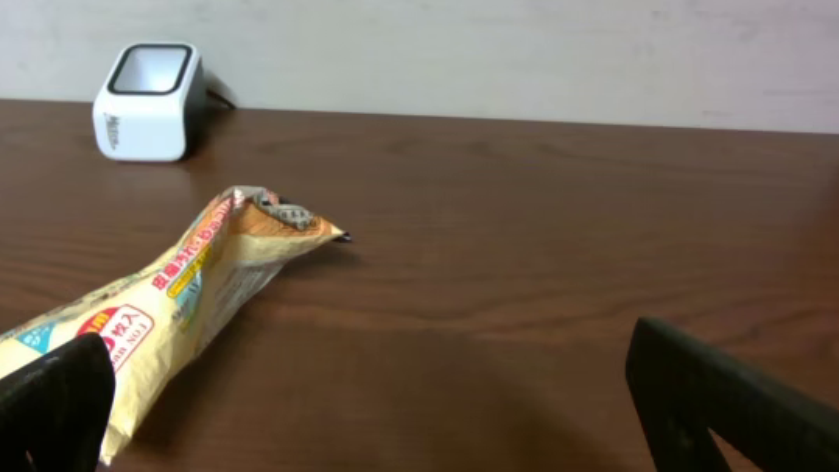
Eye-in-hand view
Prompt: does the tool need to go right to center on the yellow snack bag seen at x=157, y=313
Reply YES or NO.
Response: NO

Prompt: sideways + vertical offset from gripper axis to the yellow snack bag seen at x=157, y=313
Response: 94 millimetres left and 79 millimetres down.

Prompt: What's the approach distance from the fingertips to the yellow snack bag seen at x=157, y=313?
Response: 116 millimetres forward.

